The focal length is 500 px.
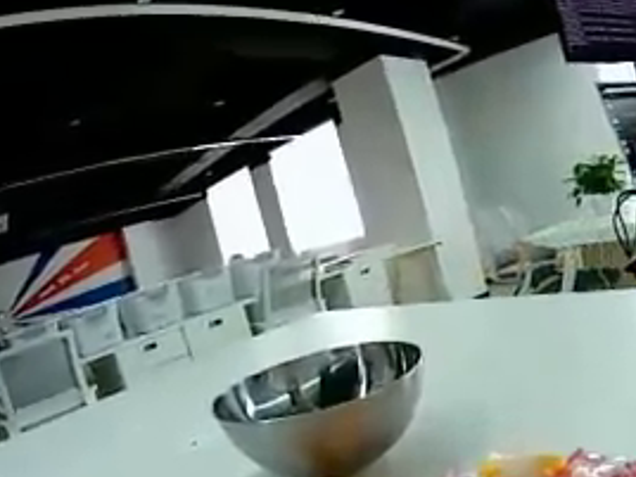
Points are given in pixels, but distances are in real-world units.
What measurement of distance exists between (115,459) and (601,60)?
3.608 feet

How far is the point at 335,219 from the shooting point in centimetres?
539.4

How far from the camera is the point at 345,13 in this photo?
3.689m

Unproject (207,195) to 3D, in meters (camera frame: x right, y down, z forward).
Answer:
(-1.372, -0.564, 6.188)

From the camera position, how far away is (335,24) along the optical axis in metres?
3.683

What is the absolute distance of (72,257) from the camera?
5.879 m

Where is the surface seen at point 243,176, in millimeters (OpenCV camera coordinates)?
(-881, -751, 5914)

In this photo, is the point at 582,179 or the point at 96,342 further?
the point at 582,179

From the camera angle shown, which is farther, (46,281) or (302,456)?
(46,281)

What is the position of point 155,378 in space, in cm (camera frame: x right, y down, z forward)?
(-40.5, 33.3, 115.6)

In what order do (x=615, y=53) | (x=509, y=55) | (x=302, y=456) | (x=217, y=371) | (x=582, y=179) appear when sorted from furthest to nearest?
1. (x=509, y=55)
2. (x=582, y=179)
3. (x=217, y=371)
4. (x=615, y=53)
5. (x=302, y=456)

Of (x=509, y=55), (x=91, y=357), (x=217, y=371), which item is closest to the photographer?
(x=217, y=371)

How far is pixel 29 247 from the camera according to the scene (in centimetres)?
570.5

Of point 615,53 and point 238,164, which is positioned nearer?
point 615,53

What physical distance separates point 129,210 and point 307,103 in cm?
261.0

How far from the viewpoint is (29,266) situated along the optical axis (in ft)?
19.329

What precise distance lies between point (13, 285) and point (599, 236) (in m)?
6.558

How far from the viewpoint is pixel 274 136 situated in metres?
5.585

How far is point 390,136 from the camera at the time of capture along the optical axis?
4541mm

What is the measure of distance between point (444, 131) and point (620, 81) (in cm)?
391.4

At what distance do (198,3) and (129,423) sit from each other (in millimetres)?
2881

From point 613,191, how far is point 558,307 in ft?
7.268

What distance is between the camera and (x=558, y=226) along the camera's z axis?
8.445ft
